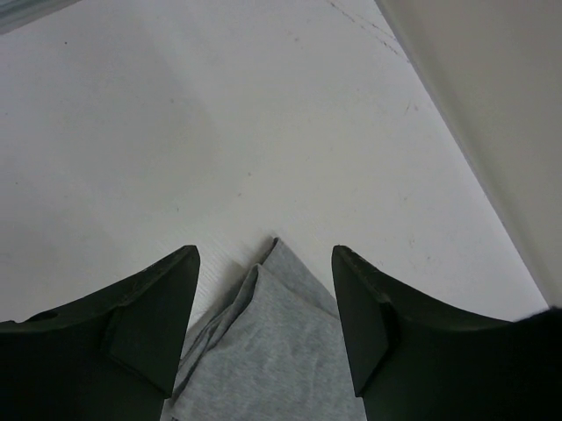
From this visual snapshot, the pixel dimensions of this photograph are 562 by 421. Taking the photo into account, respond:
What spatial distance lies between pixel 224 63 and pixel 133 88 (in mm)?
96

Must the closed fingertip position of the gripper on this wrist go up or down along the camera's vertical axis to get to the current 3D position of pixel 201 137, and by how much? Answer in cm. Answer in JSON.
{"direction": "up", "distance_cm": 9.0}

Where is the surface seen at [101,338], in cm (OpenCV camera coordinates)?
(-3.5, 2.5, 6.8)

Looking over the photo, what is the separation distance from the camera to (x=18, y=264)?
23.7 centimetres

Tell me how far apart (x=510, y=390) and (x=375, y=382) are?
48 mm

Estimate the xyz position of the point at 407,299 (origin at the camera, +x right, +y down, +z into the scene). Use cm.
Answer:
(3.3, 2.1, 8.5)

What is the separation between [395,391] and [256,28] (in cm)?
38.2

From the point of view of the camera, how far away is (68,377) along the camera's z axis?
5.9 cm

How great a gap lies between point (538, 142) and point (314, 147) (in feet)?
1.166

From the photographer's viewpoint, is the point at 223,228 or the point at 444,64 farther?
the point at 444,64

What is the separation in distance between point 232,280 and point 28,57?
0.788 ft

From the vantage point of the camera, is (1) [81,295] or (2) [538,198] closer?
(1) [81,295]

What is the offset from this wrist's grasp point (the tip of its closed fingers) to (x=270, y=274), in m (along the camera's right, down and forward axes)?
(0.001, 0.040, 0.174)

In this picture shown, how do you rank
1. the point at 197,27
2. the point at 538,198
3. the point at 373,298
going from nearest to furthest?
the point at 373,298
the point at 197,27
the point at 538,198

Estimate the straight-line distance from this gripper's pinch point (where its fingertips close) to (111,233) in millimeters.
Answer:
174

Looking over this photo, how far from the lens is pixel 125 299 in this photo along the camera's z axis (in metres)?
0.087

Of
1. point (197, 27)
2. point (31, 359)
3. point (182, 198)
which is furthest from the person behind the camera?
point (197, 27)

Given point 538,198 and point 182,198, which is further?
point 538,198

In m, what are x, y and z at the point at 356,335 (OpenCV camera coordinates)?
(0.025, 0.037, 0.104)

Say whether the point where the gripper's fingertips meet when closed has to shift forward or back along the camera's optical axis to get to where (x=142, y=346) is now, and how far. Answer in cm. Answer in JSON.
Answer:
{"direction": "back", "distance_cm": 6.1}

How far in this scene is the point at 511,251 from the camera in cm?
61.3

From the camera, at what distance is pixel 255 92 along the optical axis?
14.05 inches

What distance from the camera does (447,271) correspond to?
0.501 meters

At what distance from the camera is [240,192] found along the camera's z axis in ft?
1.100

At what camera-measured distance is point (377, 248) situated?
42.8cm

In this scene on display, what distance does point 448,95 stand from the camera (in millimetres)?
526

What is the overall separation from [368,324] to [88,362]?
0.066 m
